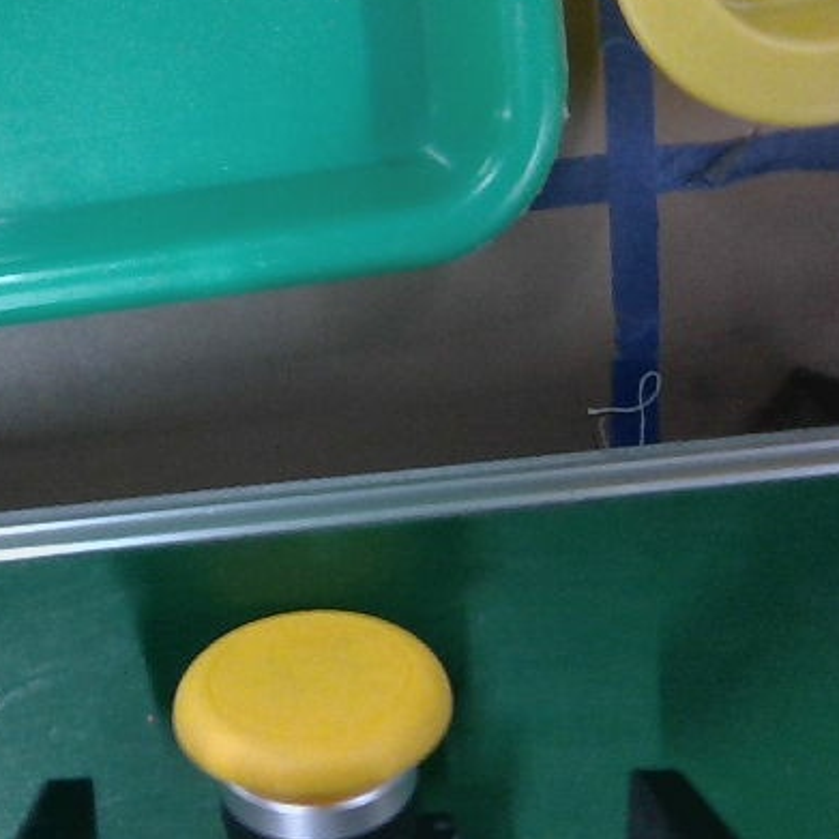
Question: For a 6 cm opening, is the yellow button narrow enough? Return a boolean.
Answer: True

